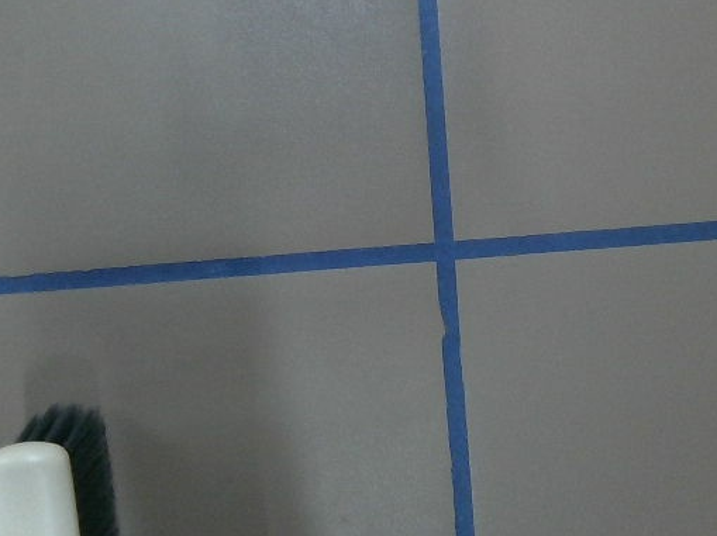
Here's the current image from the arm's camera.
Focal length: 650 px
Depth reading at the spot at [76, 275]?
It's 33.7 centimetres away.
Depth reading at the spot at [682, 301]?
34.8 centimetres or so.
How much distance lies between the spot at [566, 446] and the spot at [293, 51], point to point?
About 25.2 centimetres apart.
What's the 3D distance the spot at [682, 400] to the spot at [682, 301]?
Straight line: 5.2 centimetres.
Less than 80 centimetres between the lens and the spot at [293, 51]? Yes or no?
yes
